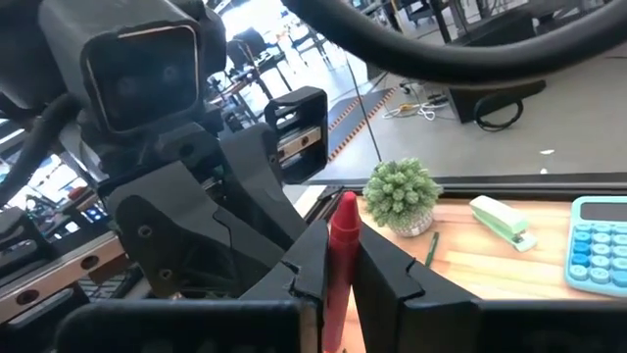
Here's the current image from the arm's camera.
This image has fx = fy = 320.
Is the small potted plant to the right of the blue calculator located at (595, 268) or to the left of it, in the image?
a) left b) right
Answer:
a
Toward the blue calculator in the image: is the small potted plant moved up or down?
a) down b) up
Answer:
a
In the picture, would the blue calculator be moved right or left to get to the red crayon?
a) right b) left
Answer:
b
relative to the camera, is the small potted plant farther or closer than the red crayon?
a) closer b) farther
Answer:
b
Please say whether the small potted plant is narrow enough for gripper fingers that open to 3 inches.
a) Yes b) No
Answer:
b
With the red crayon as the destination, does the blue calculator travel closer to the camera or farther from the camera?
a) farther b) closer
Answer:
b
